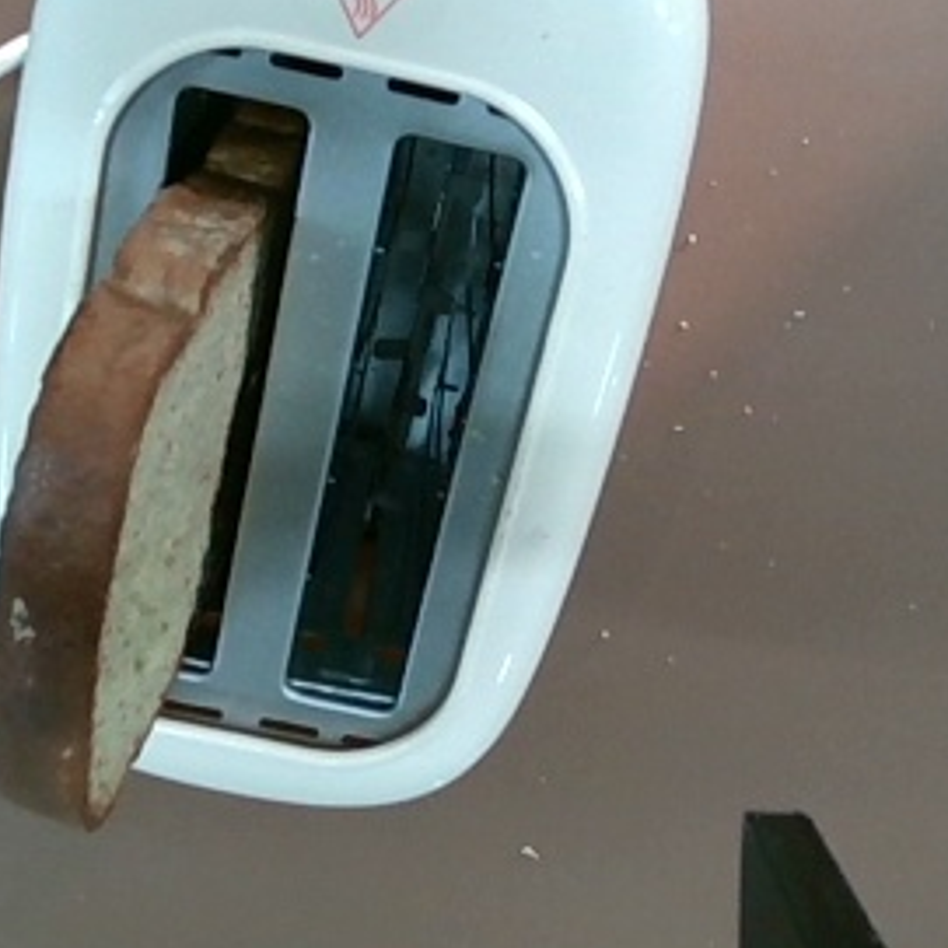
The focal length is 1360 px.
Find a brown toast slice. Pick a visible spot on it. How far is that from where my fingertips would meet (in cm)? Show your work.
Where the fingertips would meet: at (346, 842), depth ≈ 16.4 cm
Brown toast slice: at (113, 526), depth ≈ 20.6 cm
Forward = object depth - fingertip depth = 20.6 - 16.4 = 4.2 cm
Right of the fingertips ≈ -3.8 cm
Down from the fingertips ≈ -3.2 cm
Distance = √(forward² + right² + down²) = √(4.2² + (-3.8)² + (-3.2)²) = 6.5 cm
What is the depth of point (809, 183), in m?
0.414
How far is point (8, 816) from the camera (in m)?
0.517
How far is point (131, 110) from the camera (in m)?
0.250
